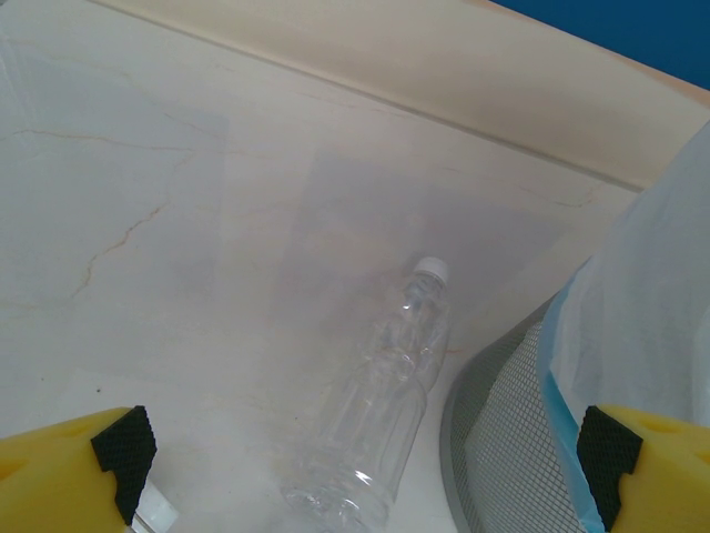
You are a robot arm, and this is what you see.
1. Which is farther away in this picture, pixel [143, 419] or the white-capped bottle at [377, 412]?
white-capped bottle at [377, 412]
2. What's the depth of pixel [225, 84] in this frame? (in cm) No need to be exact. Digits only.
44
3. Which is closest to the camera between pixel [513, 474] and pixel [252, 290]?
pixel [513, 474]
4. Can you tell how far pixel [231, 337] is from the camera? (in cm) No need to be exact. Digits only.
31
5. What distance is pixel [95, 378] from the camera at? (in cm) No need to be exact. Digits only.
27
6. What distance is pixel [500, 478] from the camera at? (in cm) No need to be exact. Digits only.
24
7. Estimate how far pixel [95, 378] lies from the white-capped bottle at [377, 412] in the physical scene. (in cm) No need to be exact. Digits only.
19
